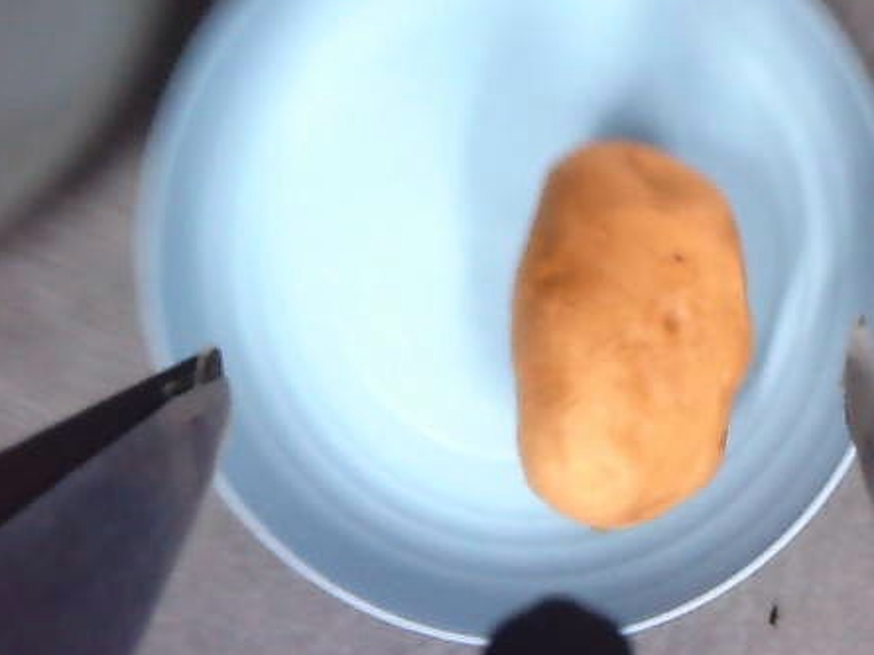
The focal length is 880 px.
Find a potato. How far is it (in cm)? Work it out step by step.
Pixel: (632, 331)
Edges: (632, 142), (632, 524)
Span in the image = 524 − 142 = 382 px
Physical span ≈ 9.1 cm
Distance from the camera = focal length × physical span ÷ span in the image = 880 × 9.1 ÷ 382 = 21.0 cm
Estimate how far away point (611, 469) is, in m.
0.20
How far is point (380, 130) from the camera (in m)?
0.26
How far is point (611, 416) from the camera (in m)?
0.20
